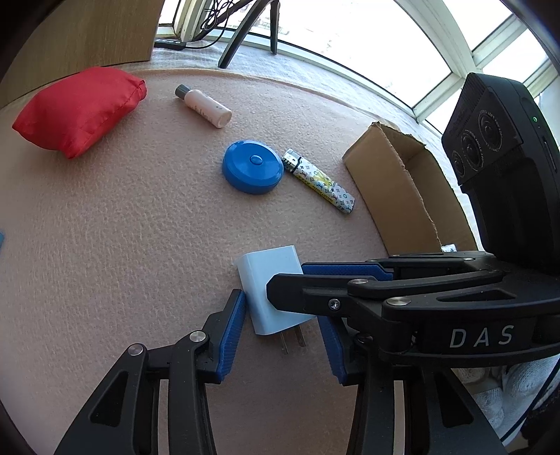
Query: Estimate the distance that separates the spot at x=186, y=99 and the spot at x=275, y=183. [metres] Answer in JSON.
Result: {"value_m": 0.127}
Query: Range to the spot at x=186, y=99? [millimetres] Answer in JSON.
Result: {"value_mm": 162}
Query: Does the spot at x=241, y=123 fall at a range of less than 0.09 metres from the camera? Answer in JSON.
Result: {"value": false}
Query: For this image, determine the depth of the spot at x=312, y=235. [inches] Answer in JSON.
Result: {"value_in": 6.8}
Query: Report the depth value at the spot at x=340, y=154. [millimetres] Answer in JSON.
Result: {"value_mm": 242}
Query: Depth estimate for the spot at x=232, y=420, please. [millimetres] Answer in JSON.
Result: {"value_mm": 93}
